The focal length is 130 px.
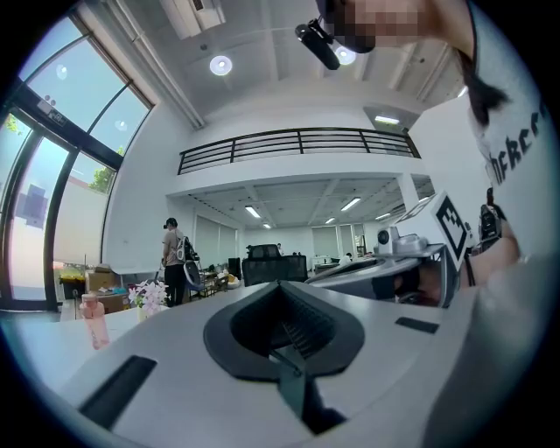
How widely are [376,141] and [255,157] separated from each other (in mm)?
2883

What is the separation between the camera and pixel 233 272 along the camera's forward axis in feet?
14.910

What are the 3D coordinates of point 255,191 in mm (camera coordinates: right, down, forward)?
(-545, -718, 3148)

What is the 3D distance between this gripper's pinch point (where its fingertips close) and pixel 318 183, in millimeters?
3133

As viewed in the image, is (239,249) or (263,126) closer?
(263,126)

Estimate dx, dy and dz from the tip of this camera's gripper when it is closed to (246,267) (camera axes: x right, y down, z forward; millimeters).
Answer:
(-348, 446, 1229)

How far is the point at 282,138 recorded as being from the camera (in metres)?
2.620

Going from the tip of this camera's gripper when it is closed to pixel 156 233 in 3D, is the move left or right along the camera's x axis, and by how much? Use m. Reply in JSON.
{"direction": "left", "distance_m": 2.529}

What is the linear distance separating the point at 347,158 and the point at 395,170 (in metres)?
1.128

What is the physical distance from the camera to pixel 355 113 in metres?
2.690

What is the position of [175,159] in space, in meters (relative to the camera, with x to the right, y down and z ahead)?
(-2.576, -1.529, 2.641)

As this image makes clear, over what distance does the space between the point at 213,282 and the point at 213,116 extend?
4.802 metres

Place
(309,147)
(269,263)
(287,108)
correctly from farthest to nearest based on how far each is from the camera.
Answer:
1. (287,108)
2. (309,147)
3. (269,263)

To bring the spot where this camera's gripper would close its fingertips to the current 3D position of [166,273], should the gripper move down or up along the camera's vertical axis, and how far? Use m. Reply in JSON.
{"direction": "down", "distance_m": 0.850}

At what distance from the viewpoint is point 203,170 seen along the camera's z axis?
246.0 cm

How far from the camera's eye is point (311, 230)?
4.965 meters

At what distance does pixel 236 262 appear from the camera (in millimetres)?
4678

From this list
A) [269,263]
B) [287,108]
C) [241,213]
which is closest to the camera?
[269,263]

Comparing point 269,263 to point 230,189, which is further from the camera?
point 230,189

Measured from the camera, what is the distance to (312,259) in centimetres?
474.8

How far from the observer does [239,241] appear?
16.781ft

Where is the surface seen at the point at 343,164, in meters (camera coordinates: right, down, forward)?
(1.201, -1.028, 2.185)

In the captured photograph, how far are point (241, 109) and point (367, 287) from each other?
4.309m

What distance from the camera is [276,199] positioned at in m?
3.736

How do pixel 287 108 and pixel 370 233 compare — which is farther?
pixel 370 233

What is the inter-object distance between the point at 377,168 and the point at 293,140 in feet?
5.980

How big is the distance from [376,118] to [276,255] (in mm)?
5101
